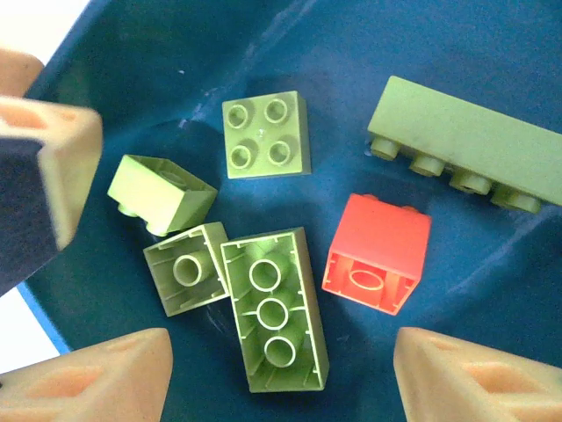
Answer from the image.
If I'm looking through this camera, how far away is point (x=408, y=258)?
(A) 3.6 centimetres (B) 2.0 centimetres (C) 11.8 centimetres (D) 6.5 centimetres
C
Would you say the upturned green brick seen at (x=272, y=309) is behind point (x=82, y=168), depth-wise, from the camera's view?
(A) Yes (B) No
A
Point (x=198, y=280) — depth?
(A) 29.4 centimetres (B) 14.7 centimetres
B
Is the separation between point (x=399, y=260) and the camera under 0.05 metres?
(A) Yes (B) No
B
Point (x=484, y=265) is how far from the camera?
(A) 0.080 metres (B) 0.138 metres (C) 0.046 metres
B
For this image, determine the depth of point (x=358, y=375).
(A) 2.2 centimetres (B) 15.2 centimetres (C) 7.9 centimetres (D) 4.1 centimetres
B
